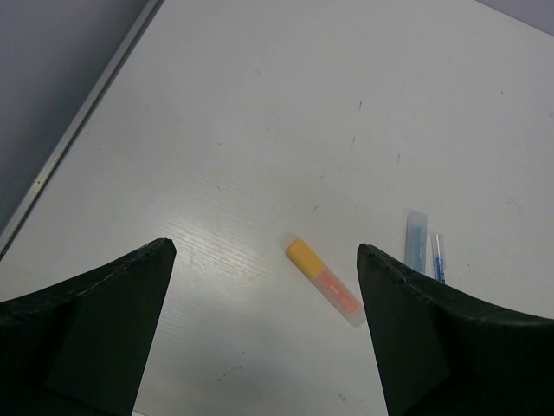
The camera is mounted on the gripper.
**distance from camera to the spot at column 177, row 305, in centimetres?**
Approximately 35.8 cm.

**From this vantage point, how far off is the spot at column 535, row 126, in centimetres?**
Approximately 48.2 cm.

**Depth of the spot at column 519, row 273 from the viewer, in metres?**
Approximately 0.425 m.

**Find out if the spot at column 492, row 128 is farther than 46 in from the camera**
Nope.

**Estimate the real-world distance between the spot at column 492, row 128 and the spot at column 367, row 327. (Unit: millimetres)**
Approximately 328 mm.

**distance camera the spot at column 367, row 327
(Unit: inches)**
Approximately 15.0 in.

